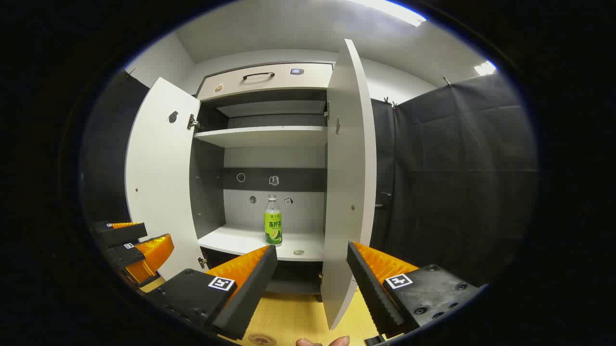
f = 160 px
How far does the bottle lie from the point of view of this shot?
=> Depth: 20.2 inches.
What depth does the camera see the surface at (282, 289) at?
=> Around 18.6 inches.
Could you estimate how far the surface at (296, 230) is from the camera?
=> It's 28.6 inches away.
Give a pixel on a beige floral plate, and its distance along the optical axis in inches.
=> This photo doesn't show any beige floral plate.
